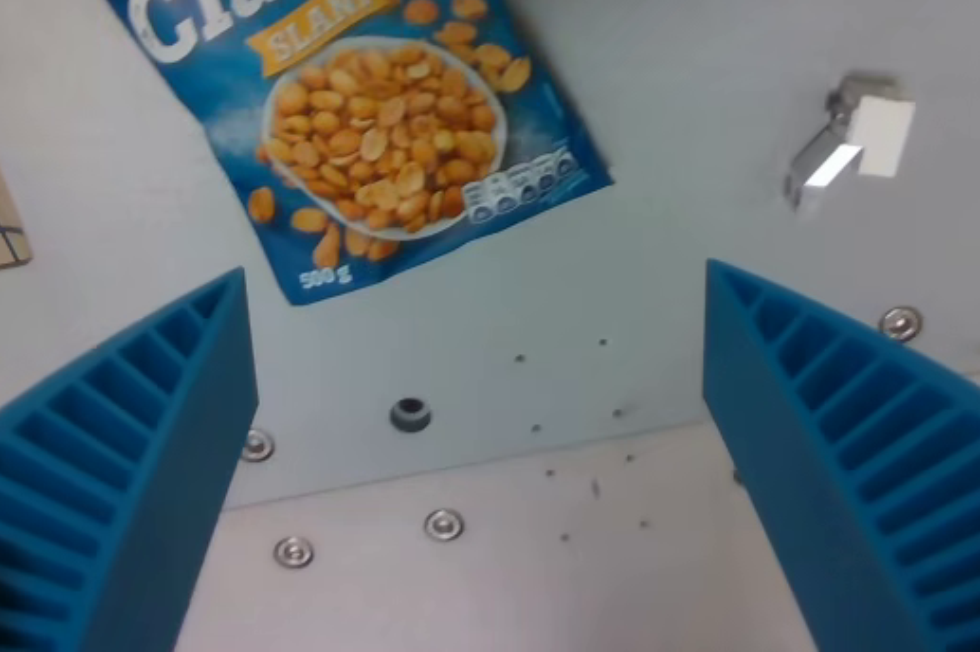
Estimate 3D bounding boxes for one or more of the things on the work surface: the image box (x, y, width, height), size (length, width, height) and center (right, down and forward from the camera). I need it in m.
- small metal bracket: [785, 74, 131, 136]; [0.055, 0.031, 0.021]; [0.136, -0.068, 0.437] m

